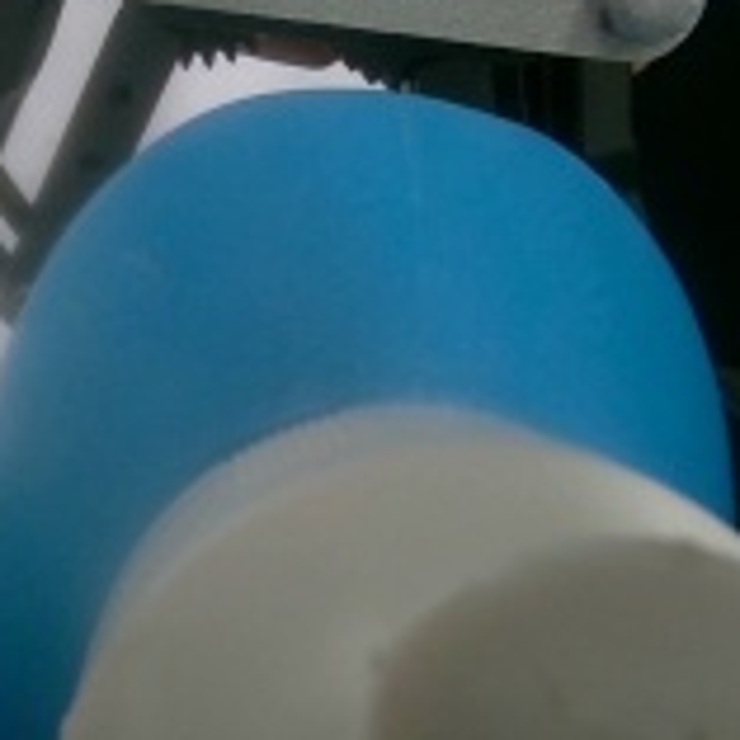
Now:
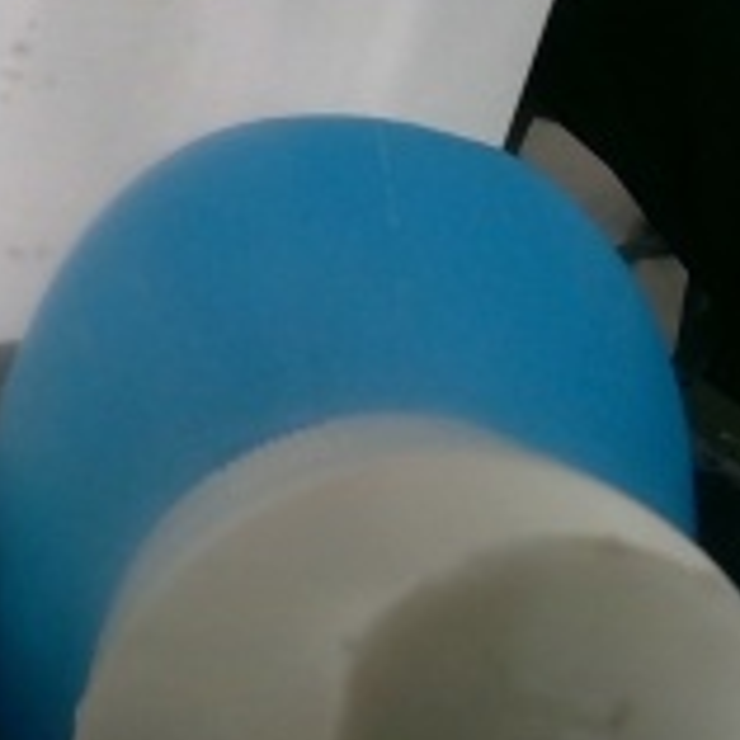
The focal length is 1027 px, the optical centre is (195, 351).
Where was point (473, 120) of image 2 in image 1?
hidden
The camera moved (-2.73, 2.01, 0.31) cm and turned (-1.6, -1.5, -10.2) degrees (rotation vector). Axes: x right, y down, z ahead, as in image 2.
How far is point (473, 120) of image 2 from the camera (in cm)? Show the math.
In image 1: hidden, so can't triangulate
Estimated depth ≈ 38.9 cm
